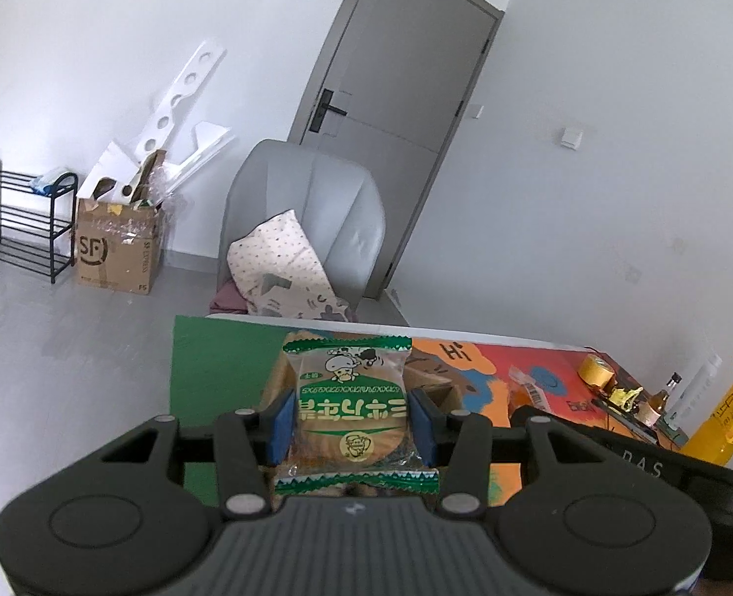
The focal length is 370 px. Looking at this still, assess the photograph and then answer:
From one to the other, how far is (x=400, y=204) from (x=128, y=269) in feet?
4.90

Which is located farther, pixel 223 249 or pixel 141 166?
pixel 141 166

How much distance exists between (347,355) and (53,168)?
1.88m

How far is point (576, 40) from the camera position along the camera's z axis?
1.16 metres

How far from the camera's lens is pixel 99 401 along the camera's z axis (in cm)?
92.6

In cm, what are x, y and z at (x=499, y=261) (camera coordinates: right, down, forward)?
(58.7, -16.3, 154.1)

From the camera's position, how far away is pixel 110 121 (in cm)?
125.1

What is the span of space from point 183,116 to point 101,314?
0.95 meters

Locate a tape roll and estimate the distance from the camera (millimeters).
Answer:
(596,369), 682 millimeters

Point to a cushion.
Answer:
(282,255)

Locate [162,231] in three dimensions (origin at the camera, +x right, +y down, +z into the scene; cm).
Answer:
(-94.0, -31.5, 149.2)

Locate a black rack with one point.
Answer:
(17,221)

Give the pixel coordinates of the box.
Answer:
(439, 391)

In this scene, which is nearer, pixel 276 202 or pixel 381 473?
pixel 381 473

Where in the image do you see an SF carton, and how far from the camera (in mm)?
(118, 251), 1327 mm

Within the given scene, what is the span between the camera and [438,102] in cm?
180.9

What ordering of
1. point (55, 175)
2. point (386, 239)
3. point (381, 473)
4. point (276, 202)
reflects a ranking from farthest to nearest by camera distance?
point (386, 239)
point (55, 175)
point (276, 202)
point (381, 473)

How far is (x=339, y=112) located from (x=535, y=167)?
3.208 ft

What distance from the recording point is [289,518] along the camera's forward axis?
53 mm

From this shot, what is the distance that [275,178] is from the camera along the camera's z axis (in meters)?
0.96

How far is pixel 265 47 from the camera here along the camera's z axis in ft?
4.49

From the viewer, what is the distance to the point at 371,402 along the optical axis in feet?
0.44

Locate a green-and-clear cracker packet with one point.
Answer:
(350,408)
